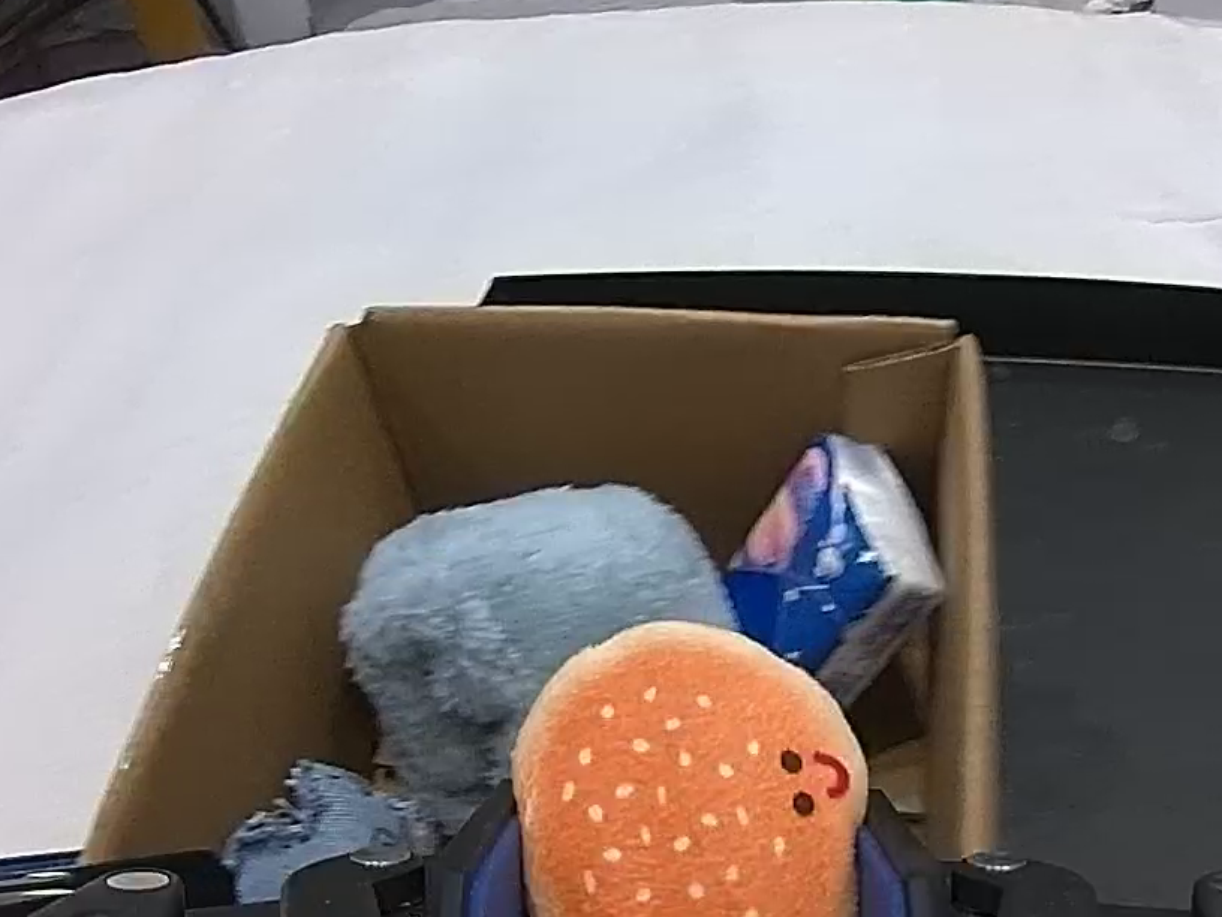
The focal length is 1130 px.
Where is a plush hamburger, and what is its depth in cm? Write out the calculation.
Position in the image: (686, 842)
Edge pixels: (521, 847), (857, 847)
Apparent size = 857 − 521 = 336 px
Actual size ≈ 3.7 cm
Depth = focal length × actual size / apparent size = 1130 × 3.7 / 336 = 12.4 cm
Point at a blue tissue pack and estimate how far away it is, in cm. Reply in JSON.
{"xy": [836, 588], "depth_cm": 23.0}
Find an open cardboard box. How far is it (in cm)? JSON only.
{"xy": [244, 588], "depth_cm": 21.9}
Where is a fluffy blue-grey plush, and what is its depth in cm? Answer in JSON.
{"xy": [499, 633], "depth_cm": 21.4}
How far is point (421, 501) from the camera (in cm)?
29.5
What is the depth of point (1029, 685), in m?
0.289
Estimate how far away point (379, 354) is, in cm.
26.7
